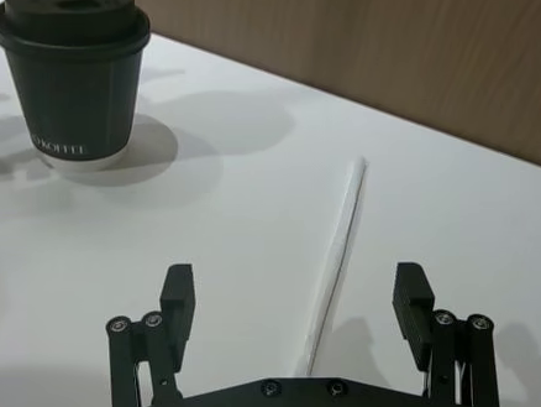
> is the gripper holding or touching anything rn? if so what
nothing, jaws are open and empty
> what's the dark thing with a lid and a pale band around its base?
a takeaway coffee cup
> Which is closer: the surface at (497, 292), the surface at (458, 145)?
the surface at (497, 292)
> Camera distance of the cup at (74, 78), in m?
0.266 m
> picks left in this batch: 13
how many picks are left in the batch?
There are 13 picks left in the batch.
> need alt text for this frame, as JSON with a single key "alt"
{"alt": "Open black robot gripper over a white table with a wrapped straw and a dark lidded coffee cup"}
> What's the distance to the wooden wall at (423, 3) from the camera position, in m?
0.391 m
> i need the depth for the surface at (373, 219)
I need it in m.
0.343 m
